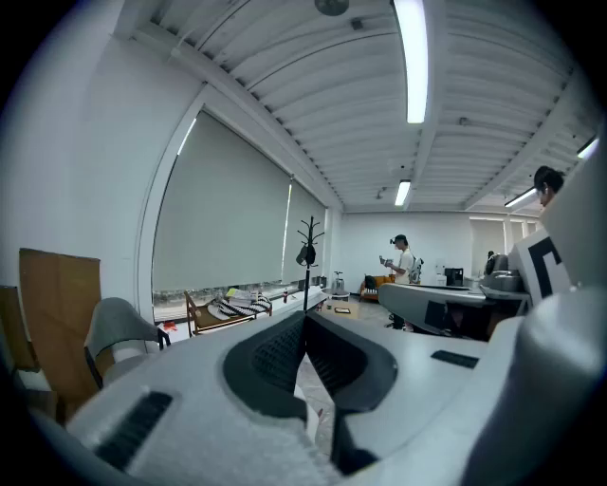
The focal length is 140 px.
Depth reading at the point at column 294, row 186? (in m)

2.44

What's the camera's distance to the point at column 318, row 296? (in m)

3.13

Depth check: which is nearer the camera, the point at column 196, row 140 or the point at column 362, row 285?

point at column 196, row 140

What's the 3D distance the point at column 362, row 285 to the point at column 196, row 140? (in m)

4.42

Hey, which is nearer the camera, the point at column 409, row 168 or the point at column 215, row 245?

point at column 215, row 245

How much distance separates the camera from the point at column 205, row 202? (in m)

1.19

Judging from the image, how far is the point at column 318, row 296 from the point at column 409, row 168? (in m)

3.24

